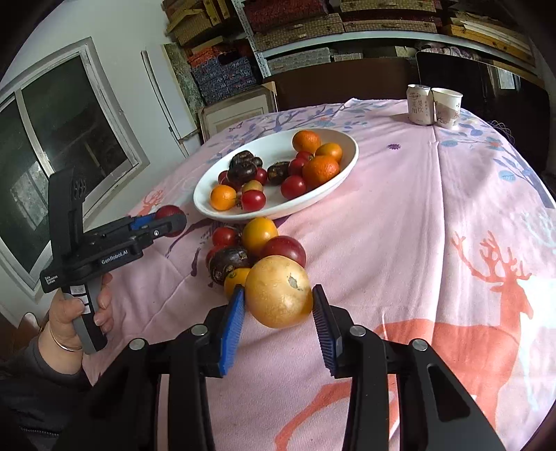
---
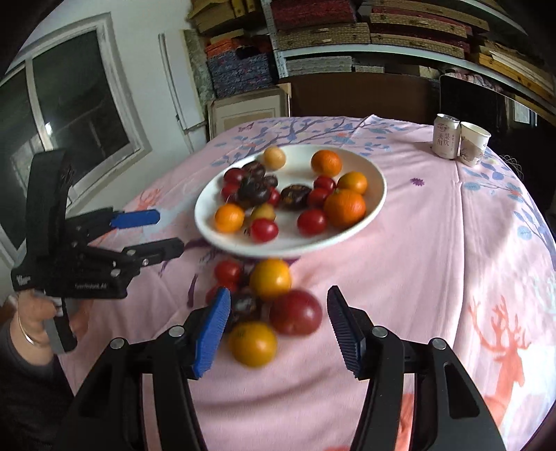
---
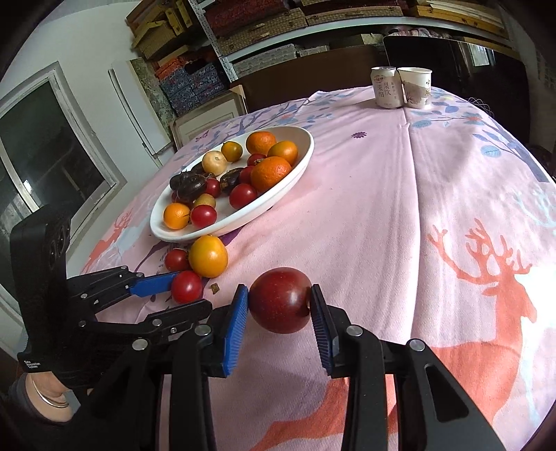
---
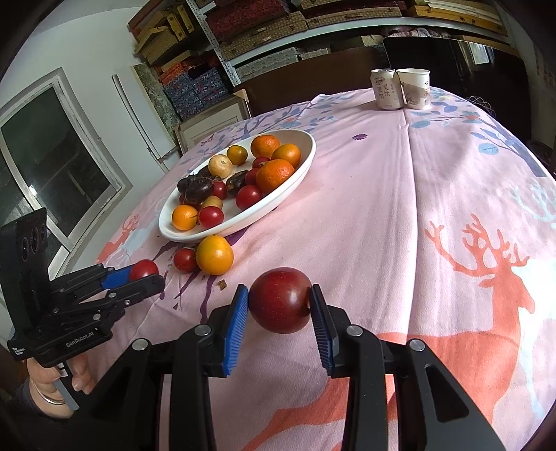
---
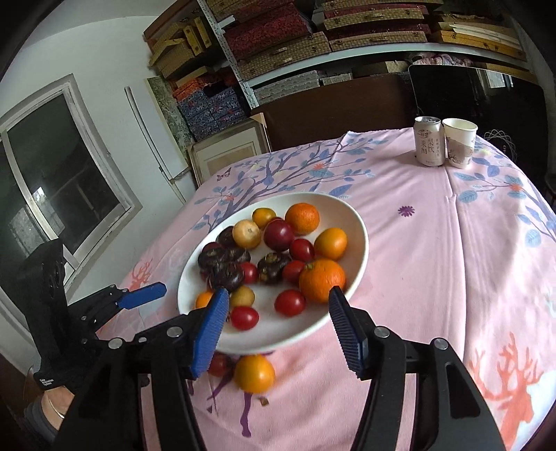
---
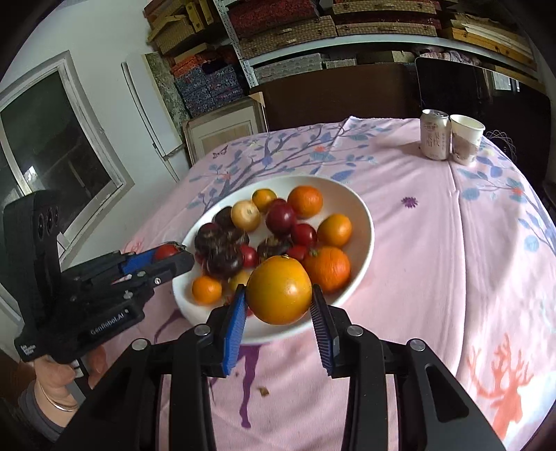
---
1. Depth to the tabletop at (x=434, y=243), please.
The distance between the lens and the tabletop at (x=434, y=243) is 20.8 cm.
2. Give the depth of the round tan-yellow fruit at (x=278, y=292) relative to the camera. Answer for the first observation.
The scene depth at the round tan-yellow fruit at (x=278, y=292) is 10.9 cm.
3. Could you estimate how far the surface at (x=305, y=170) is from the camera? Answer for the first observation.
In camera coordinates, the surface at (x=305, y=170) has a depth of 24.7 cm.
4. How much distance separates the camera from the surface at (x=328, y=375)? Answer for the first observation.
The estimated depth of the surface at (x=328, y=375) from the camera is 12.2 cm.
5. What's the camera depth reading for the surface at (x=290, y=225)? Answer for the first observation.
In camera coordinates, the surface at (x=290, y=225) has a depth of 24.7 cm.
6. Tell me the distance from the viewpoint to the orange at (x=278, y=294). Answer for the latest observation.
From where the picture was taken, the orange at (x=278, y=294) is about 10.7 cm away.
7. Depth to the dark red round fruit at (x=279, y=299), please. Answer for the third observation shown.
The range from the camera to the dark red round fruit at (x=279, y=299) is 11.2 cm.
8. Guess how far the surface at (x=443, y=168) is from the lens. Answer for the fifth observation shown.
The distance between the lens and the surface at (x=443, y=168) is 30.5 cm.
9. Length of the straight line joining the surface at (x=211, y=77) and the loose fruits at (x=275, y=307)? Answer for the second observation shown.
The vector from the surface at (x=211, y=77) to the loose fruits at (x=275, y=307) has a length of 180.3 cm.
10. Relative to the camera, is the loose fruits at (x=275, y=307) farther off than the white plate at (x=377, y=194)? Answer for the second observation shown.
Nope.
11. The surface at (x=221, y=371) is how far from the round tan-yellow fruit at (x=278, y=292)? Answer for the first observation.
As the crow flies, the round tan-yellow fruit at (x=278, y=292) to the surface at (x=221, y=371) is 5.4 cm.
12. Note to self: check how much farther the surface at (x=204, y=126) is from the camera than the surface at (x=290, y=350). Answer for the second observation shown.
The surface at (x=204, y=126) is farther from the camera than the surface at (x=290, y=350) by 128.1 cm.
